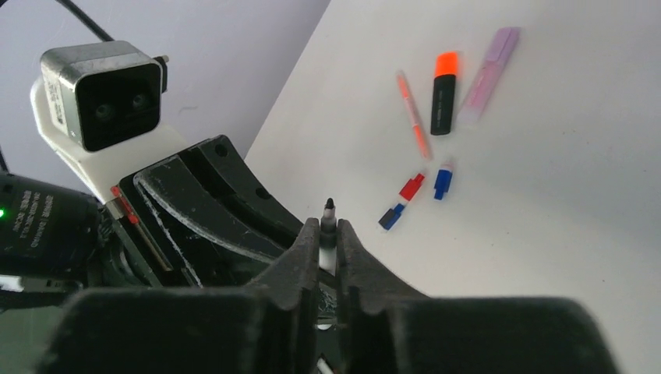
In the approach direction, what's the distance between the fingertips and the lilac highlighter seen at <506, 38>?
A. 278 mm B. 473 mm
A.

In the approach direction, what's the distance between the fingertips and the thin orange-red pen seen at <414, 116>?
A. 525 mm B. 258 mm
B.

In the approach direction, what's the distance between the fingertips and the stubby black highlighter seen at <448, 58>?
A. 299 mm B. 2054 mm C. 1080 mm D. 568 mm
A.

